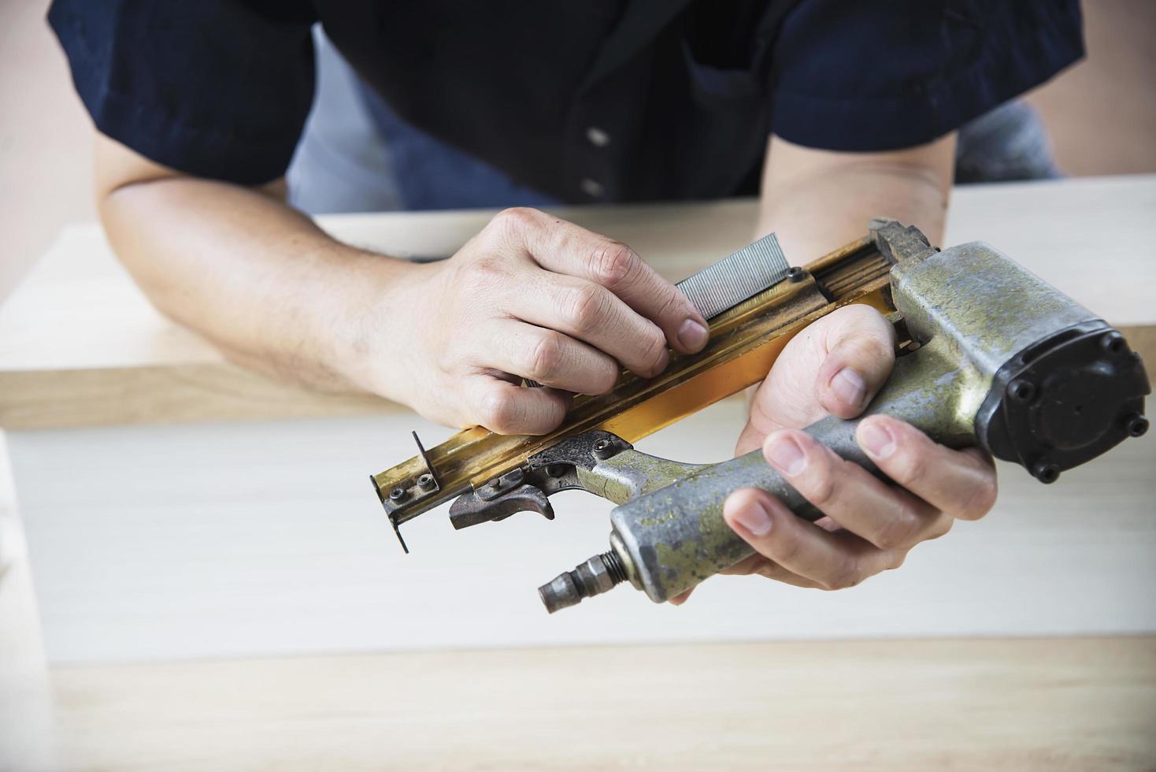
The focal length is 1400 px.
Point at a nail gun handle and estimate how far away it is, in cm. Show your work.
Position in the image: (694, 502)
Endpoints: (624, 561), (971, 373)
Size in the image = sqrt((971 - 624)**2 + (561 - 373)**2) = 395 px
Real size ~ 14.6 cm
Depth = focal length * real size / size in the image = 1400 * 14.6 / 395 = 51.7 cm
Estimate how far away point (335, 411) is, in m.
0.751
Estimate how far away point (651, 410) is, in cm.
59.1
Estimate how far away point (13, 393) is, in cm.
75.6
